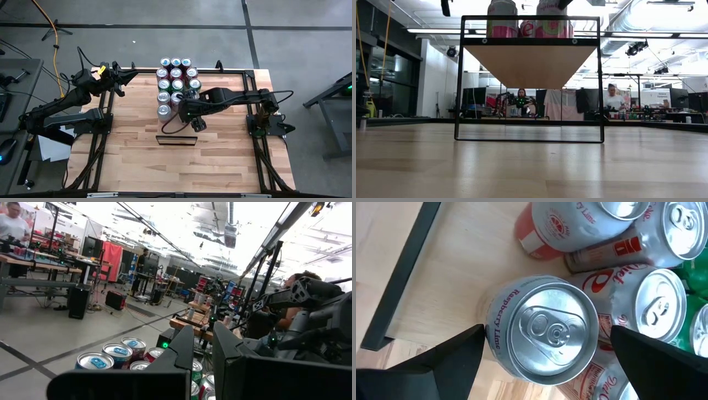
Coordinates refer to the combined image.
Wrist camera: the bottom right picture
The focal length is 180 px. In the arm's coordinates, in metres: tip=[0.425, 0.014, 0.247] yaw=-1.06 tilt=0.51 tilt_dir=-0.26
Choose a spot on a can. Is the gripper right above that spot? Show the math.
Can: at (545, 331)
Where the gripper would land: (552, 331)
Error right in the picture ≈ -0.010 m
Error up in the picture ≈ 0.002 m
Picture right, in the arm's axes = (cos(yaw), sin(yaw)) = (cos(-1.06), sin(-1.06)) = (0.489, -0.872)
Picture up, in the arm's axes = (-sin(yaw), cos(yaw)) = (0.872, 0.489)
Move = error right · picture right + error up · picture up = -0.010 · (0.489, -0.872) + 0.002 · (0.872, 0.489) = (-0.003, 0.010) m
New position = tip + move = (0.425, 0.014) + (-0.003, 0.010) = (0.422, 0.024) m
Length of the move = √((-0.003)² + 0.010²) = 0.010 m
Lined up (within 0.02 m)? 0.010 < 0.02, so yes
